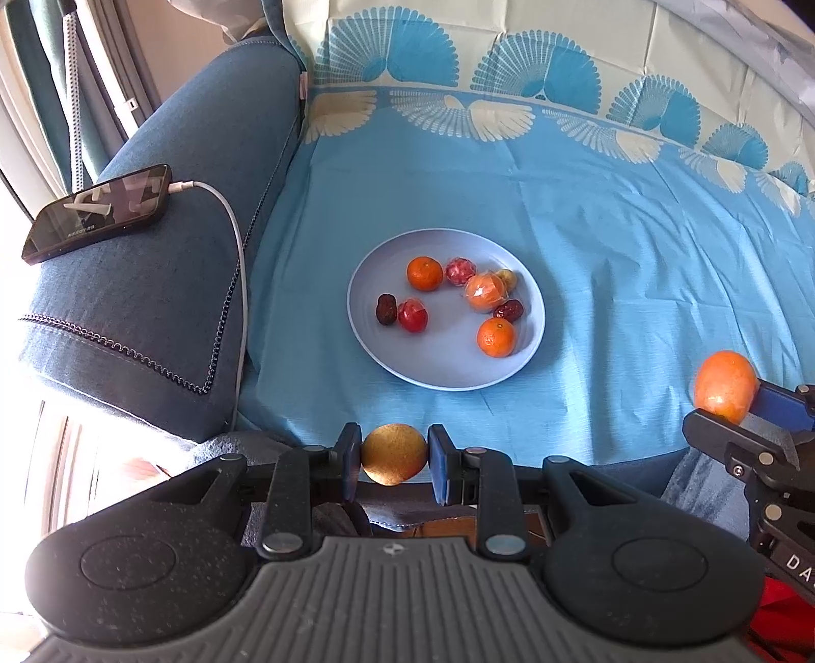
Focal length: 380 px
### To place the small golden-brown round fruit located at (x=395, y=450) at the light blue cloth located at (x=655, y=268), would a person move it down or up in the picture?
up

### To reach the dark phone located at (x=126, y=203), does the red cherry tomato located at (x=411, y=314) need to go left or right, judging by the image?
left

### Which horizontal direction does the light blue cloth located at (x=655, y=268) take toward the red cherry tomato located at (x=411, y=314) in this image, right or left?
left

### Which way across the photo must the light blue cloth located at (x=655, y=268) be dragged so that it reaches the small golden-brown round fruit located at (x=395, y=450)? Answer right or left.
left

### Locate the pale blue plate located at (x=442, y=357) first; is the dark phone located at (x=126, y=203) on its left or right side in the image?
left

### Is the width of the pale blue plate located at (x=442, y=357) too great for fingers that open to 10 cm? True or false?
true

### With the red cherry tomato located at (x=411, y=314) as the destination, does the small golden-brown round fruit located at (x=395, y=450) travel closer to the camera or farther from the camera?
farther

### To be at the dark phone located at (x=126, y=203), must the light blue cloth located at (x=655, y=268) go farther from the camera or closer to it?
closer

